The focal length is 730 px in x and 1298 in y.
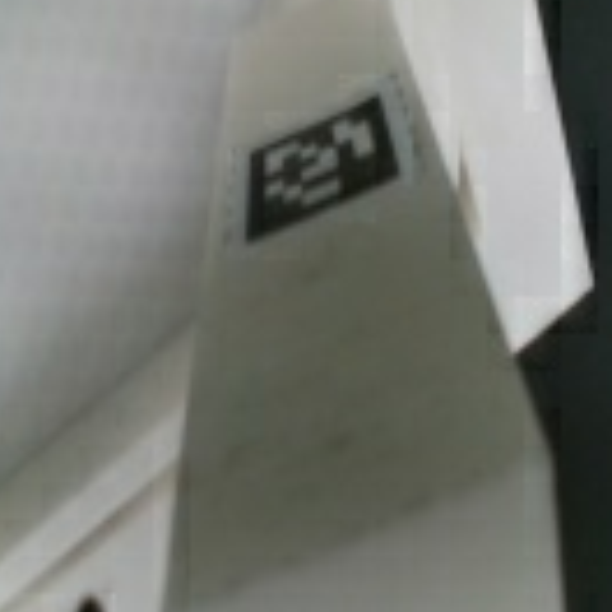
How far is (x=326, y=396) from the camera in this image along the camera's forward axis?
0.226 feet

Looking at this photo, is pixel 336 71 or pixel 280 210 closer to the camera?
pixel 280 210

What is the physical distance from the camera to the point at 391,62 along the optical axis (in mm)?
117

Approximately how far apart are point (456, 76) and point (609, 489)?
0.10 meters

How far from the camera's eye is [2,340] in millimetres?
194

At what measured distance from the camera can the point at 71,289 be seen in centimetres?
19.1

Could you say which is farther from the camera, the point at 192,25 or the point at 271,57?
the point at 192,25

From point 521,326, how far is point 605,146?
1.61 inches

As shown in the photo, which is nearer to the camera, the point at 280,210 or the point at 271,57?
the point at 280,210

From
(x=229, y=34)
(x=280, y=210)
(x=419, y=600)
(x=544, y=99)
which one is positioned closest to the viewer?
(x=419, y=600)

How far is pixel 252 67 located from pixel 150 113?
0.174 feet

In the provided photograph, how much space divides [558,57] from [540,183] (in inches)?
1.15

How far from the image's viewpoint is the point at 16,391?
0.20 metres

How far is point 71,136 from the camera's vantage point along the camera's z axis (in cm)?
18.1

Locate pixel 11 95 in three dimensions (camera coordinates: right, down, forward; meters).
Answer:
(-0.070, -0.028, 0.179)

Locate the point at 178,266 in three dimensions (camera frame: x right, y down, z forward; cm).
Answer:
(-3.3, -0.6, 19.0)

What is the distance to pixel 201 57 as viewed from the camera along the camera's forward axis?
0.580 feet

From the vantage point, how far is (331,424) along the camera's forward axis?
0.218ft

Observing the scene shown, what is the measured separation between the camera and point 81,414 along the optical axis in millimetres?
198

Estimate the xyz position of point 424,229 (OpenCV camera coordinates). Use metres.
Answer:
(0.013, -0.005, 0.081)

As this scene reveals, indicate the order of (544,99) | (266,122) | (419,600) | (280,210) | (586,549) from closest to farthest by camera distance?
(419,600) < (280,210) < (266,122) < (544,99) < (586,549)
